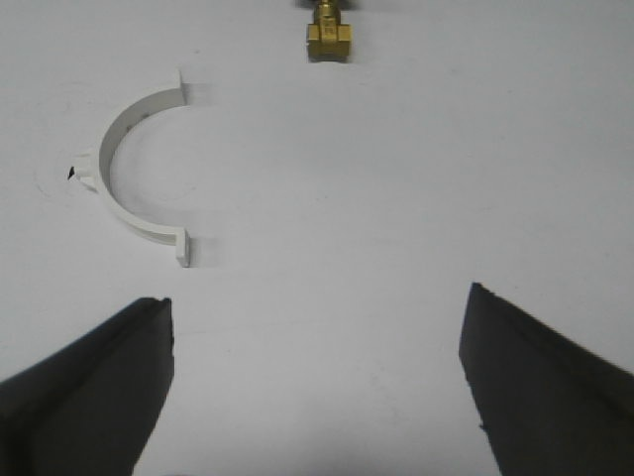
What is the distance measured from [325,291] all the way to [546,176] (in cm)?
18.8

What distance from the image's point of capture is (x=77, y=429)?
0.240 ft

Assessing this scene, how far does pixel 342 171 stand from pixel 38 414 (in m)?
0.305

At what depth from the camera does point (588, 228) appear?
34.7cm

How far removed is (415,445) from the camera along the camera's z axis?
28.5cm

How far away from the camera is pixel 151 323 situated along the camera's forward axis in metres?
0.099

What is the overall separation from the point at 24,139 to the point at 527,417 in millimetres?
376

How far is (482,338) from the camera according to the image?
10.5cm

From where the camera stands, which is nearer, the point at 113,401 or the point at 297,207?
the point at 113,401

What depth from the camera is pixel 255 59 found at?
1.300 ft

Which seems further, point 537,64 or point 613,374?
point 537,64

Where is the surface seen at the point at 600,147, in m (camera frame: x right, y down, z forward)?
(0.217, -0.053, 0.375)

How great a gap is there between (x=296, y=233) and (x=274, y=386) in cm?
10.0

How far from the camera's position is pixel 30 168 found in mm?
345

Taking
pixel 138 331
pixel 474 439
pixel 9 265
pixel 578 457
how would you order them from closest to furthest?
pixel 578 457 → pixel 138 331 → pixel 474 439 → pixel 9 265

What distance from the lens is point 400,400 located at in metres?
0.295

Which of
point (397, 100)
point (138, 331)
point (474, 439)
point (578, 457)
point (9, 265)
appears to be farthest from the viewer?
point (397, 100)

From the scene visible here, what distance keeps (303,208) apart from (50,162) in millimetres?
183

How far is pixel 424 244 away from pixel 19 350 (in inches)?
10.41

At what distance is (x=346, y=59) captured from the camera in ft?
1.320

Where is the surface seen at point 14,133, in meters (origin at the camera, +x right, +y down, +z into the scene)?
(-0.220, -0.060, 0.355)

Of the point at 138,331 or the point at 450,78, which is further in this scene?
the point at 450,78

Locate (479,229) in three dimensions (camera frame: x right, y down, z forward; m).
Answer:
(0.115, 0.010, 0.345)
